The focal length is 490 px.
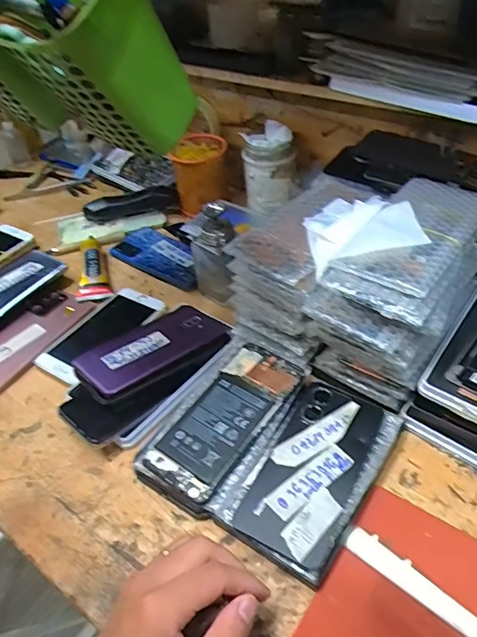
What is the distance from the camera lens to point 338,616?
0.34m

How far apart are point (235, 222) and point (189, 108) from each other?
1.032 ft

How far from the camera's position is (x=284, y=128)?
0.65 metres

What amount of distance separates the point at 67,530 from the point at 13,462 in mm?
94

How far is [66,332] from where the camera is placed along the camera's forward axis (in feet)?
1.92

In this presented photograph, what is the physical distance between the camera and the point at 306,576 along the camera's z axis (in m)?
0.36

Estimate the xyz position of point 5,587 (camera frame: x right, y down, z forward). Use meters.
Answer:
(-0.475, 0.549, 1.010)

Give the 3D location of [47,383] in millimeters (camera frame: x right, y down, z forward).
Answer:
(-207, 70, 535)

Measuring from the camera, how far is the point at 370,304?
0.40 meters

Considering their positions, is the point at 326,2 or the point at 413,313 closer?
the point at 413,313

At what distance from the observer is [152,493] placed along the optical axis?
428 millimetres

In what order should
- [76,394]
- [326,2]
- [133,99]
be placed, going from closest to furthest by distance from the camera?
[133,99] < [76,394] < [326,2]

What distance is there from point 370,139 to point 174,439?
0.41 meters

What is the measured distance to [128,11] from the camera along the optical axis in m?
0.28

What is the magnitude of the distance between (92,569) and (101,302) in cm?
31.9

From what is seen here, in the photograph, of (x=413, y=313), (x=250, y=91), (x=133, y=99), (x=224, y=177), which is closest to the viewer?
(x=133, y=99)

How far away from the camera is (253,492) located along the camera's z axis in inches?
15.77

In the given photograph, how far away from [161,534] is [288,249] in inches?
10.85

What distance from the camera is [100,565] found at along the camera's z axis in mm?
389

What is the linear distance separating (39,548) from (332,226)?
0.38m

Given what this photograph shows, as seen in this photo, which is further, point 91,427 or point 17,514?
point 91,427

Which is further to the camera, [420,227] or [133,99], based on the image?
[420,227]

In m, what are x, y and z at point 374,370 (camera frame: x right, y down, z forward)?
(0.124, 0.047, 0.452)
